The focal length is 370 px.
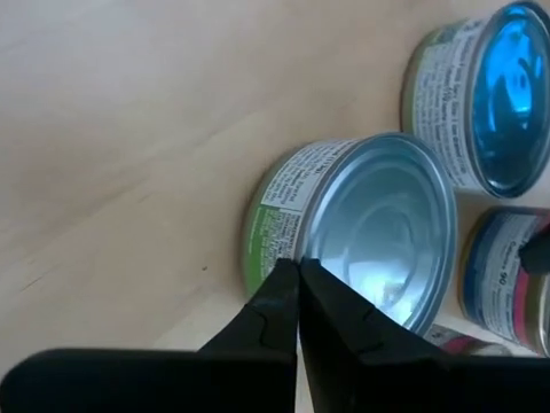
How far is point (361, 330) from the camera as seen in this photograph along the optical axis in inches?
2.58

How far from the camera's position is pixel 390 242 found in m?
0.127

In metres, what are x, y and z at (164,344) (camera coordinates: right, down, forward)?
(-0.036, 0.044, 0.116)

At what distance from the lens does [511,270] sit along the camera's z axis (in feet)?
0.664

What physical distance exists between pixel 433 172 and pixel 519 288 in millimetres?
113

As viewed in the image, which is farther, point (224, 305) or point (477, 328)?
point (477, 328)

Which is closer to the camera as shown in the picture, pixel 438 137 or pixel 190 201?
pixel 190 201

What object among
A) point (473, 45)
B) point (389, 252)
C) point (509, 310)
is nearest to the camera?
point (389, 252)

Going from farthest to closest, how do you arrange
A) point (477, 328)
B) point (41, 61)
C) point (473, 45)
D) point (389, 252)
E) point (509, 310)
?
point (477, 328) > point (509, 310) > point (473, 45) > point (389, 252) > point (41, 61)

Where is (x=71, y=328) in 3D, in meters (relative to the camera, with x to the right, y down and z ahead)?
(-0.057, 0.034, 0.099)

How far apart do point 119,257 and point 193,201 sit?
2.8cm

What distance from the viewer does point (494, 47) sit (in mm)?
159

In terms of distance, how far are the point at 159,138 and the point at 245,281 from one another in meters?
0.055

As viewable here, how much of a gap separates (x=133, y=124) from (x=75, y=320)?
0.188 ft

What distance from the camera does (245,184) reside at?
12.7 cm

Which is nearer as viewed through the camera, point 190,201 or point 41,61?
point 41,61

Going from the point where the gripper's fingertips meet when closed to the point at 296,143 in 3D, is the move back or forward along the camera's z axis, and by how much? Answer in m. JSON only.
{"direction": "forward", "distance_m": 0.028}

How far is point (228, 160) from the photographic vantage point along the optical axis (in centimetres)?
12.2

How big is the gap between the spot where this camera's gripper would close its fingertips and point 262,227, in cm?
1.6

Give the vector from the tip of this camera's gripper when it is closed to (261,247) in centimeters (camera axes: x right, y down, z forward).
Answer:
(-0.7, -0.8, 0.4)

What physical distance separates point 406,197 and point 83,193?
10.0 centimetres

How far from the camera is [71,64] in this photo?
3.59 inches

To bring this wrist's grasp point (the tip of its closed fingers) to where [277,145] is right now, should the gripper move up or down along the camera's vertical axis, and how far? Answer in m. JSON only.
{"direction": "up", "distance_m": 0.042}

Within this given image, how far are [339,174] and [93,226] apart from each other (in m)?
0.071

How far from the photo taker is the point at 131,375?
34 mm

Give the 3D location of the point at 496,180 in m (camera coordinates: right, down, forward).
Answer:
(0.098, -0.011, 0.171)

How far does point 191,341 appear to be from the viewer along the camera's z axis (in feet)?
0.401
